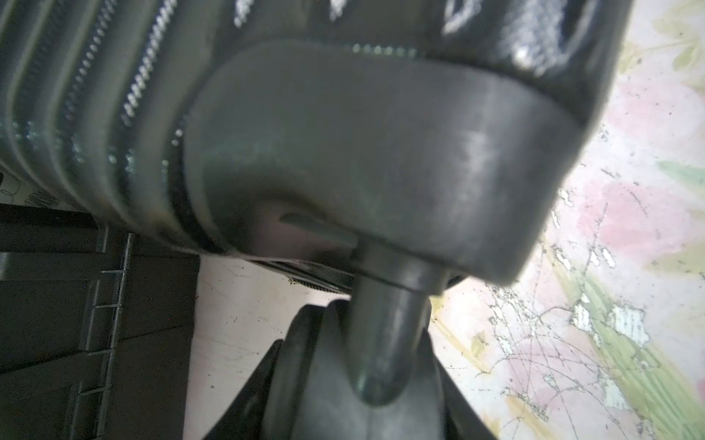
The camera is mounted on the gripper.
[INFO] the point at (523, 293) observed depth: 21.5 cm.
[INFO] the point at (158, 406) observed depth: 23.8 cm.
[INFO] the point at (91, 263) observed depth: 18.2 cm.
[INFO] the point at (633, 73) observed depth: 22.1 cm.
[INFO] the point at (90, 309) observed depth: 18.1 cm.
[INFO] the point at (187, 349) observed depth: 27.5 cm.
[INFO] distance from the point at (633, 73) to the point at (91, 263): 47.2 cm.
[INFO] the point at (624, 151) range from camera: 21.3 cm.
